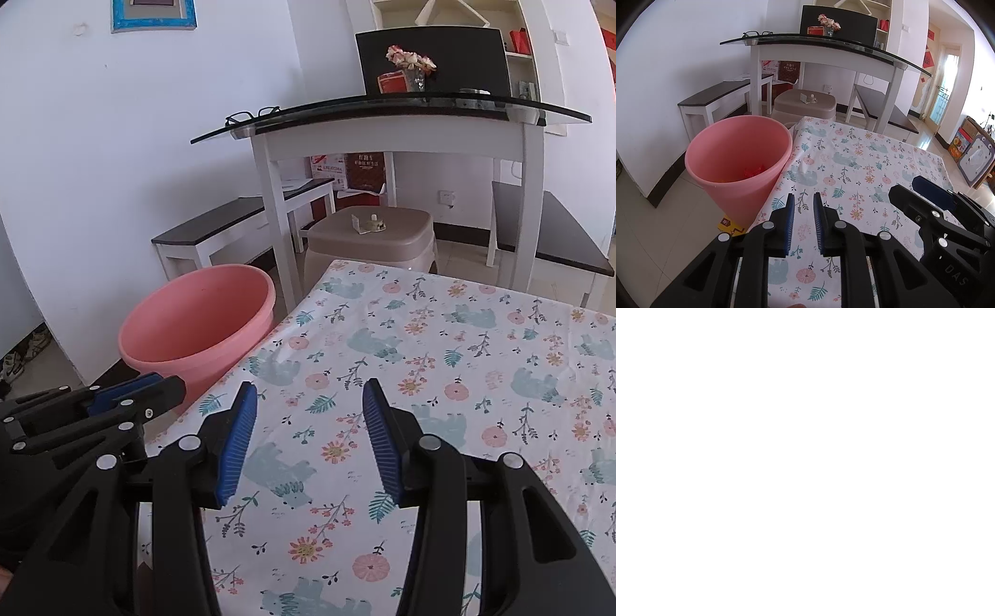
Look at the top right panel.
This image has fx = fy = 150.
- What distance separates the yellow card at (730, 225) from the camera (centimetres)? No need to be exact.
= 36
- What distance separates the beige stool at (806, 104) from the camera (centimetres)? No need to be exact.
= 56
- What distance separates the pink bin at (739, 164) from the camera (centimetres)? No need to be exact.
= 38
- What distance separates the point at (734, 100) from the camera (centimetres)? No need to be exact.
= 127
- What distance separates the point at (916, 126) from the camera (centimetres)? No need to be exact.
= 202
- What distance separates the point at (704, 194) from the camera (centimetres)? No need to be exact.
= 70
